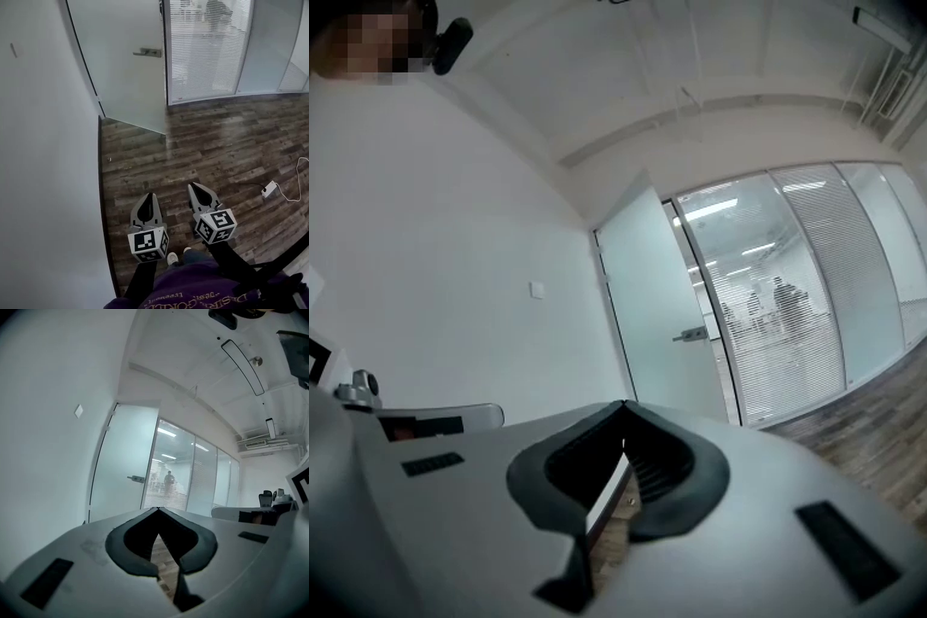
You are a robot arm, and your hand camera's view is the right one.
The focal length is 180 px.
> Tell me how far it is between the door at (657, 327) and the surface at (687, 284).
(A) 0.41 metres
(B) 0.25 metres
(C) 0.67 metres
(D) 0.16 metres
A
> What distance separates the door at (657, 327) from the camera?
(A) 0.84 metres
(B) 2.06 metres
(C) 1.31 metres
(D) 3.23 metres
C
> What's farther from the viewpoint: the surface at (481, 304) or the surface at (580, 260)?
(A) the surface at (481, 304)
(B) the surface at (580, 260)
B
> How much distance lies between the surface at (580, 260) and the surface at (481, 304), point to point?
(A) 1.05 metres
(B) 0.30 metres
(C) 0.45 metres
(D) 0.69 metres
A
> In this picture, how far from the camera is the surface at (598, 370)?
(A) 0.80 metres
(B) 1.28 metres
B
